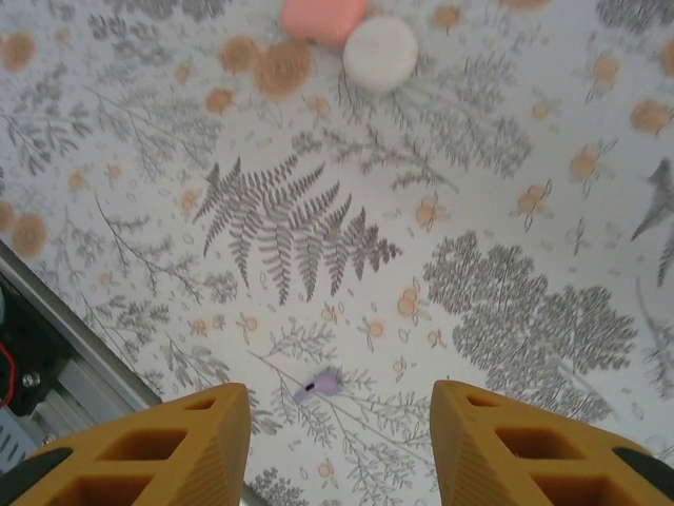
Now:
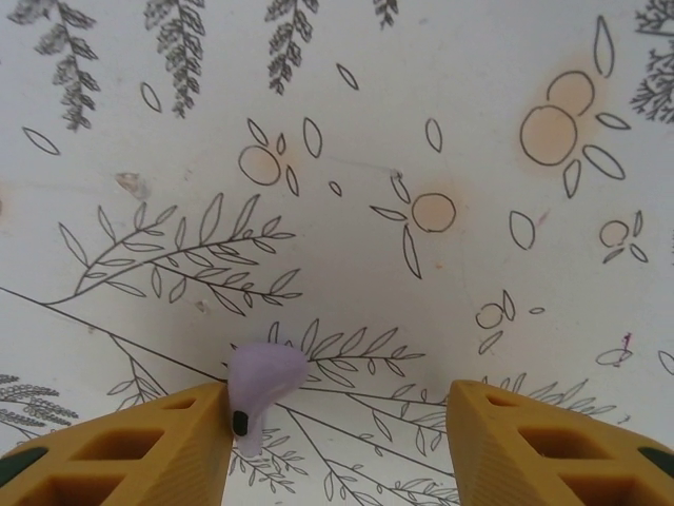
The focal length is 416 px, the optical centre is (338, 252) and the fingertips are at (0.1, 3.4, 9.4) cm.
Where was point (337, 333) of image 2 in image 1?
[348, 371]
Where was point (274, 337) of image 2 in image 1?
[327, 372]
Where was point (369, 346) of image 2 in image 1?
[358, 377]
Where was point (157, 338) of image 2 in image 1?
[291, 372]
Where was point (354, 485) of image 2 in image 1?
[355, 445]
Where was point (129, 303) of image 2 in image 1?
[284, 358]
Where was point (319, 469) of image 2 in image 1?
[341, 435]
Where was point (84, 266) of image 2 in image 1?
[274, 345]
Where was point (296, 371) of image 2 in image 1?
[334, 386]
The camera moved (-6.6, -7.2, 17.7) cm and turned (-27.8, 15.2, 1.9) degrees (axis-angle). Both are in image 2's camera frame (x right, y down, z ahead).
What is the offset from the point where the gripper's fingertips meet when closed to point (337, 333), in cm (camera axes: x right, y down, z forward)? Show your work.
Same point in image 1: (348, 371)
Lens distortion: small
With the camera's turn undone = (348, 371) rotated by (27.8, -15.2, -1.9) degrees = (235, 166)
Parallax in y = 166 - 333 = -167 px
Pixels from centre = 166 - 252 = -86 px
Depth = (focal length · move down - pixels from centre · move ahead) / parallax = (416 · (-7.2) - (-86) · 17.7) / (-167) = (-2995.2 - (-1522.2)) / (-167) = -1473 / (-167) = 8.8 cm
Right of the camera = (x - centre x) · depth / focal length = (337 - 338) · 8.8 / 416 = 0.0 cm
Down from the camera = (y - centre y) · depth / focal length = (333 - 252) · 8.8 / 416 = 1.7 cm
From the fingertips = (right, down, depth) - fingertips = (0.0, 1.7, 8.8) - (0.1, 3.4, 9.4) = (-0.1, -1.7, -0.6) cm
Between the fingers? maybe
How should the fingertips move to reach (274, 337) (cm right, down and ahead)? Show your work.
Same point in image 1: (327, 372)
Lens distortion: small
With the camera's turn undone = (327, 372) rotated by (27.8, -15.2, -1.9) degrees = (213, 168)
Parallax in y = 168 - 337 = -169 px
Pixels from centre = 168 - 252 = -84 px
Depth = (focal length · move down - pixels from centre · move ahead) / parallax = (416 · (-7.2) - (-84) · 17.7) / (-169) = (-2995.2 - (-1486.8)) / (-169) = -1508.4 / (-169) = 8.9 cm
Right of the camera = (x - centre x) · depth / focal length = (274 - 338) · 8.9 / 416 = -1.4 cm
Down from the camera = (y - centre y) · depth / focal length = (337 - 252) · 8.9 / 416 = 1.8 cm
From the fingertips = (right, down, depth) - fingertips = (-1.4, 1.8, 8.9) - (0.1, 3.4, 9.4) = (-1.5, -1.6, -0.5) cm
Between the fingers? maybe
